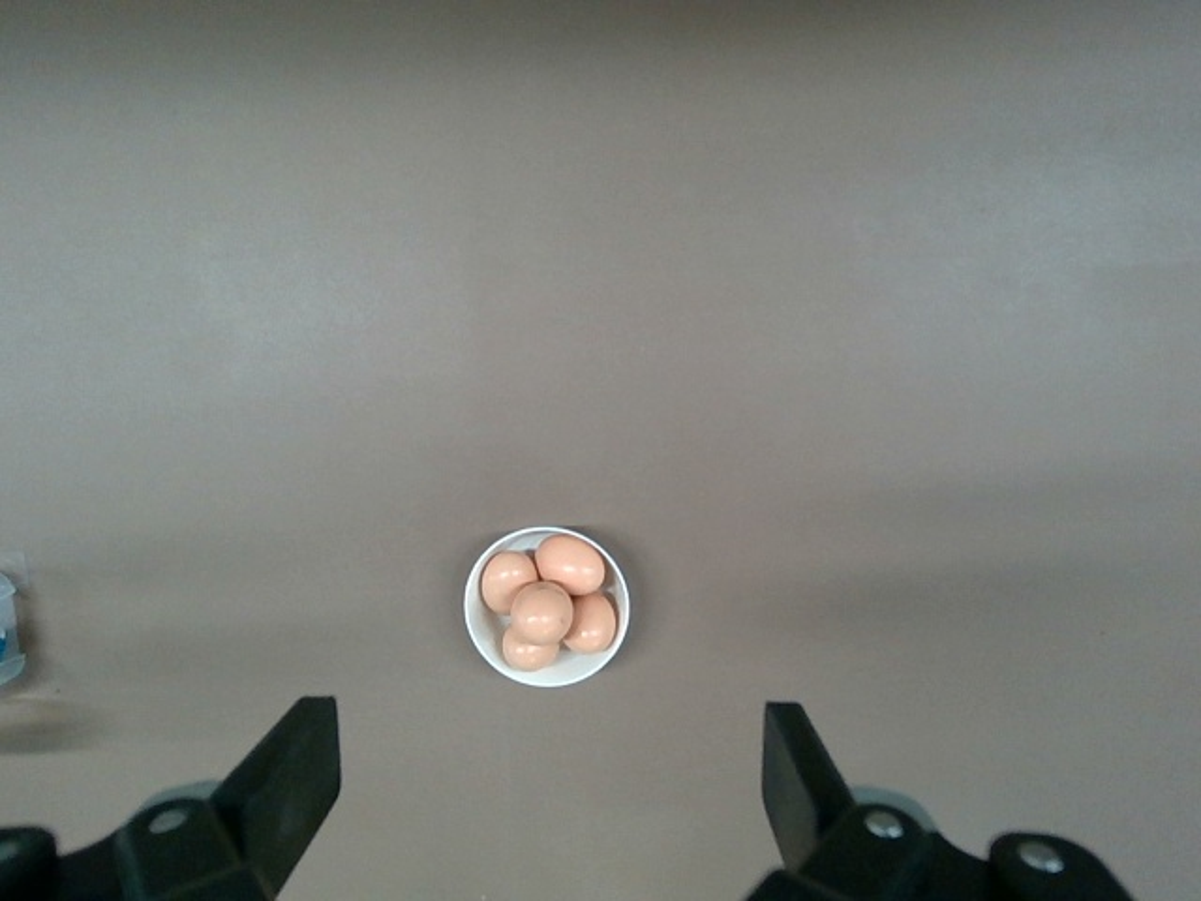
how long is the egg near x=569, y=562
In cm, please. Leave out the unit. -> 5.0
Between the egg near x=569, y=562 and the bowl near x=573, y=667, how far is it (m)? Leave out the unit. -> 0.083
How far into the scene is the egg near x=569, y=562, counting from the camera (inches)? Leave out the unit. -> 20.0
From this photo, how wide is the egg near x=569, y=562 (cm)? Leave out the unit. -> 3.4
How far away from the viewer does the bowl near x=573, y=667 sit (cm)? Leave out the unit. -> 53.0
